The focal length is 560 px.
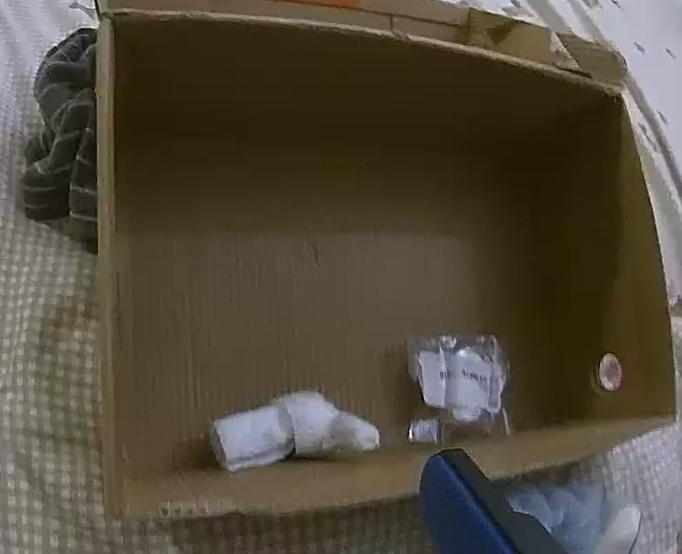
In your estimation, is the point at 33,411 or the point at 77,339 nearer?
the point at 33,411

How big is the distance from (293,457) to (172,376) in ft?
0.235

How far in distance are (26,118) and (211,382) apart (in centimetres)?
24.0

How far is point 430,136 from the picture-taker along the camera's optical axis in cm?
33.1

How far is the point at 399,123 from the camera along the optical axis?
31.1cm

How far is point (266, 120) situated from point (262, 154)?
0.081ft

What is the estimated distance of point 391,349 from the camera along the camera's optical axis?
307 millimetres

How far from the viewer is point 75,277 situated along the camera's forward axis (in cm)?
27.7

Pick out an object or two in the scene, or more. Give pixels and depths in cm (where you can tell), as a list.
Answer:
- rolled white sock (281, 431): 25.7 cm
- open cardboard box (649, 250): 28.4 cm
- clear plastic packet (462, 382)
- dark striped cloth (64, 140): 27.8 cm

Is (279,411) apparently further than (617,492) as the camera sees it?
No

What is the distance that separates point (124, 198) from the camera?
0.273 m

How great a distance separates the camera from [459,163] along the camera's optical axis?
1.178 feet

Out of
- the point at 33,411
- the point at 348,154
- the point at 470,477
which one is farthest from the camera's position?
the point at 348,154

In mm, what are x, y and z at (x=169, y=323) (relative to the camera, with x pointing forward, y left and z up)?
(268, 84, -23)

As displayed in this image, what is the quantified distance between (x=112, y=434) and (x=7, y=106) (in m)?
0.299

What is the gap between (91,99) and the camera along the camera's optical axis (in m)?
0.286

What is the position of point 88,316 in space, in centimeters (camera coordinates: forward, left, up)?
(26.8, 12.9, -2.1)

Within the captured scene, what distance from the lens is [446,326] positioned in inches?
12.82
